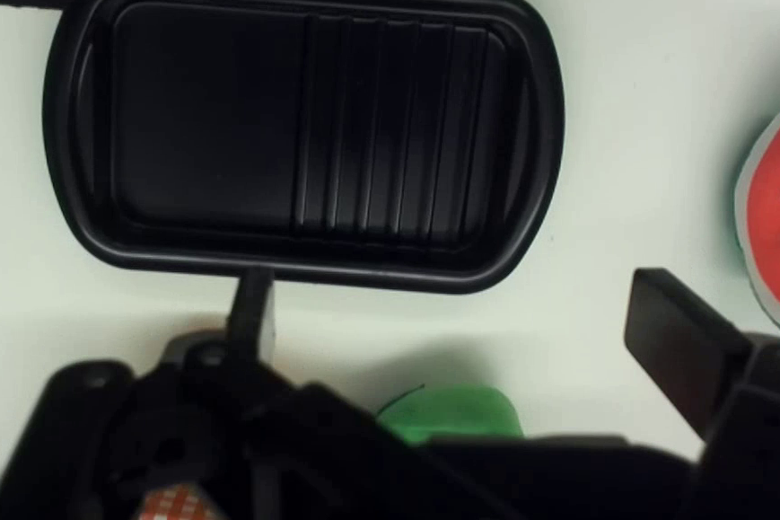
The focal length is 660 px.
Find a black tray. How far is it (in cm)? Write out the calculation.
Location: (303, 124)
Endpoints: (44, 109), (560, 148)
Apparent size = √((560 − 44)² + (148 − 109)²) = 517 px
Real size ≈ 25.6 cm
Distance from the camera = focal length × real size ÷ apparent size = 660 × 25.6 ÷ 517 = 32.7 cm
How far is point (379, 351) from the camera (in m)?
0.38
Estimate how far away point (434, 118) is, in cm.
34.7
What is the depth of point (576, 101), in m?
0.35
